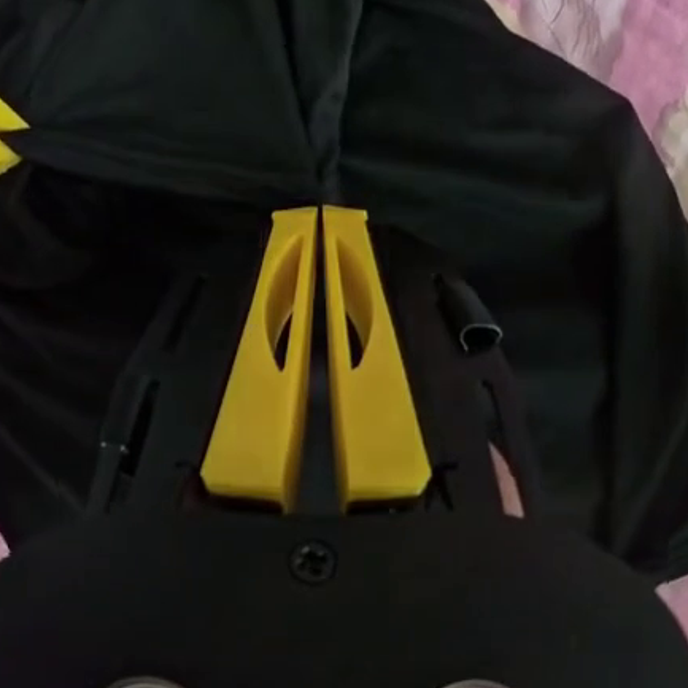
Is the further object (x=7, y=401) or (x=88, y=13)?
(x=7, y=401)

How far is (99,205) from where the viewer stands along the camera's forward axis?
218mm

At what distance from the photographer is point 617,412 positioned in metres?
0.210

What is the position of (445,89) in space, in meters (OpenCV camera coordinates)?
(0.055, -0.125, 0.197)

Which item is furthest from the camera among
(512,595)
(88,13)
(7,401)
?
(7,401)

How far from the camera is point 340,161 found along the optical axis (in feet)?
0.680

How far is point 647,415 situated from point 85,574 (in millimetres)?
242

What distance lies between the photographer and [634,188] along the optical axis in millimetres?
193

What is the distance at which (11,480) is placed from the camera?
0.253 metres

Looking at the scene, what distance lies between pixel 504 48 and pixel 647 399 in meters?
0.196

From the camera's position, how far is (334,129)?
20.3 cm

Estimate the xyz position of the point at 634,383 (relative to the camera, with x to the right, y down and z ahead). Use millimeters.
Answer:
(147, 28, 206)

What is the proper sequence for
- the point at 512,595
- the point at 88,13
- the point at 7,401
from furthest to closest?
the point at 7,401 > the point at 88,13 > the point at 512,595

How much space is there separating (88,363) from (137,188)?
10.4 cm

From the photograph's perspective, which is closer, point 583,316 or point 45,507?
point 583,316

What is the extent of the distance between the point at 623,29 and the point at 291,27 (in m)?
0.203

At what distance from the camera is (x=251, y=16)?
185 mm

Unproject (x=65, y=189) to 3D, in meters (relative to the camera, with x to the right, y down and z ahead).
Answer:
(-0.163, -0.082, 0.218)

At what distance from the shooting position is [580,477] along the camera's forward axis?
8.72 inches

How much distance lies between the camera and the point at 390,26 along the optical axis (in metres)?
0.191

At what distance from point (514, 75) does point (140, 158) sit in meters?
0.203

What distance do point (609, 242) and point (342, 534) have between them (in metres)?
0.211

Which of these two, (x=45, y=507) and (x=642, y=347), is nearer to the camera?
(x=642, y=347)
